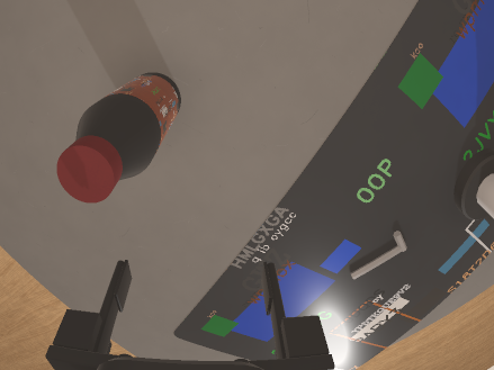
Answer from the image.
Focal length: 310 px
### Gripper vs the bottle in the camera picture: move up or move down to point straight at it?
Up.

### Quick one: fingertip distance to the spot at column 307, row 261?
24.3 centimeters.

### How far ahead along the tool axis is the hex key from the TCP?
15.1 centimeters.

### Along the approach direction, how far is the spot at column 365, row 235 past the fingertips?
15.8 centimeters.

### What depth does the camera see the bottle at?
15.1 centimeters.

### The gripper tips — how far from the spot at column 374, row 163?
23.0 centimeters.

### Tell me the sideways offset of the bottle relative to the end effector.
Left 3.9 centimeters.

